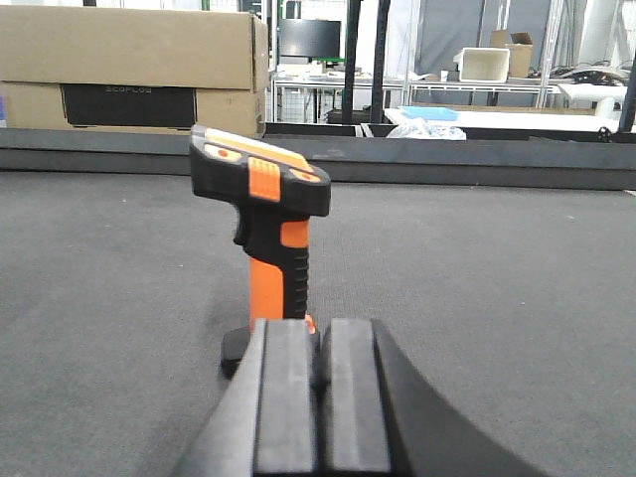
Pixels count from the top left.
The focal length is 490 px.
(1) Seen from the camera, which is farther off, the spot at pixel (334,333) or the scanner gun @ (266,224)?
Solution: scanner gun @ (266,224)
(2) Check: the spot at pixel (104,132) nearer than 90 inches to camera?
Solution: yes
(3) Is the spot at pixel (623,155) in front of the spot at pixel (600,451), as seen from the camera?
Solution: no
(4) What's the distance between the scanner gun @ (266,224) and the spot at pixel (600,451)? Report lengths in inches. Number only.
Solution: 10.2
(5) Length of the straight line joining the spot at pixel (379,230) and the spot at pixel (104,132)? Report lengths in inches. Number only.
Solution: 22.0
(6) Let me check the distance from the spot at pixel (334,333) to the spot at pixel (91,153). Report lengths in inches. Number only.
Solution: 36.7
